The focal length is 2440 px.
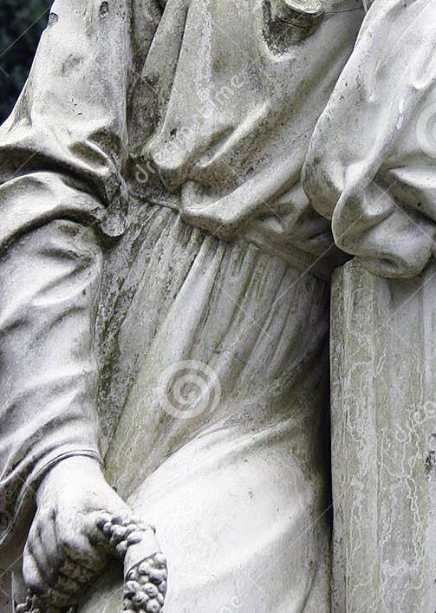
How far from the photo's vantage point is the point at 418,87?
13.2 ft

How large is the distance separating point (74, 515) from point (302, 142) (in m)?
0.79

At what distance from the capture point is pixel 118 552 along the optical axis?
3.84 m

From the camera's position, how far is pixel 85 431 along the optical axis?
405cm

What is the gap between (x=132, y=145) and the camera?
429cm

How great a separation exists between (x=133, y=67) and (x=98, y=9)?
12 cm

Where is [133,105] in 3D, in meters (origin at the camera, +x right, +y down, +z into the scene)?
(-0.15, -0.35, 4.30)

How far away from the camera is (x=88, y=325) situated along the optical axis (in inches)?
163

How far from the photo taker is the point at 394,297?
13.4ft

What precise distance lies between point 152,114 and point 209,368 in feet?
1.52

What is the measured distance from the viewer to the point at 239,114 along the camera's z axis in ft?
13.8

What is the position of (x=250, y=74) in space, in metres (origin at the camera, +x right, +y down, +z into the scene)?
(0.06, -0.40, 4.24)

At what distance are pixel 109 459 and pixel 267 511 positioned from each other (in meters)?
0.30

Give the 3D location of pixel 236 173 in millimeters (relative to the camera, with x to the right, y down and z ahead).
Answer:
(31, -229, 4215)

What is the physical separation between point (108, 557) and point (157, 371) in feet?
1.39

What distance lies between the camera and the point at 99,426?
417 cm

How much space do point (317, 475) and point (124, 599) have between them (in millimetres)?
605

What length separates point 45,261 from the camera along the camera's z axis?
13.5 ft
